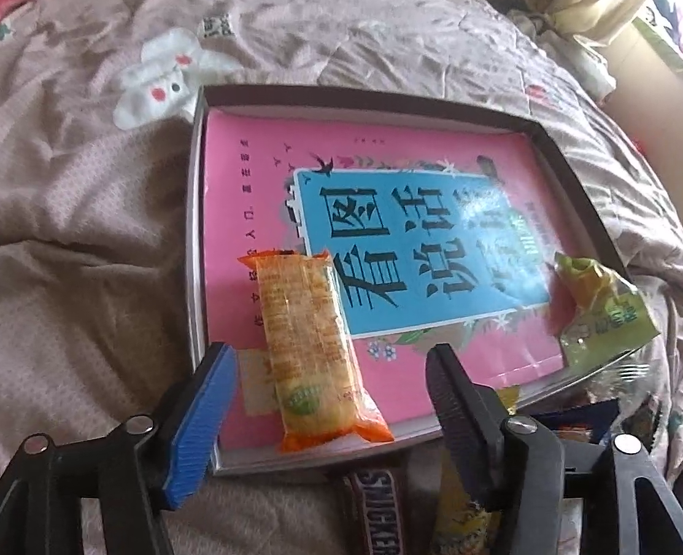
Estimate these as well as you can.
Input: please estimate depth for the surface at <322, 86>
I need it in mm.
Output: 242 millimeters
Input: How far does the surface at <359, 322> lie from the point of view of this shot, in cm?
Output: 19.9 centimeters
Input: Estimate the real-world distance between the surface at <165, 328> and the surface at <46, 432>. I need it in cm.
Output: 7.8 centimeters
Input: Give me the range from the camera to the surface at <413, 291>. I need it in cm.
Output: 21.6 centimeters
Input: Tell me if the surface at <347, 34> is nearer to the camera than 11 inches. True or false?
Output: false
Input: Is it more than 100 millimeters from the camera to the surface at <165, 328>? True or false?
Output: true
